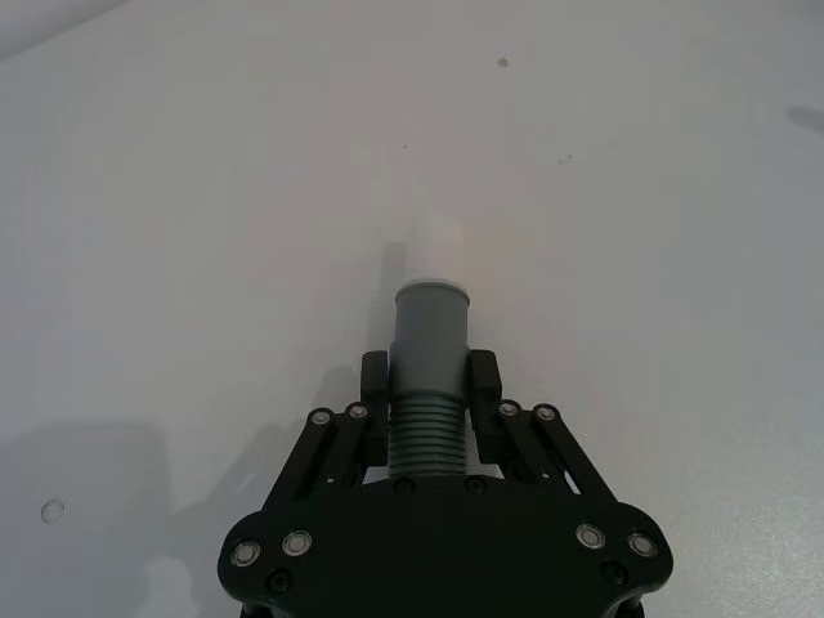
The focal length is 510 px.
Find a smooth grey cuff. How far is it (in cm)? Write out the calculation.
Position in the image: (430, 322)
Opposite edges: (396, 339), (467, 342)
Size in pixels = sqrt((467 - 396)^2 + (342 - 339)^2) = 71 px
Physical size: about 2.4 cm
Distance from the camera = focal length * physical size / size in pixels = 510 * 2.4 / 71 = 17.2 cm
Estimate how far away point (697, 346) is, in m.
0.191
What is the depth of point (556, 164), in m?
0.236
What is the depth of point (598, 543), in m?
0.104
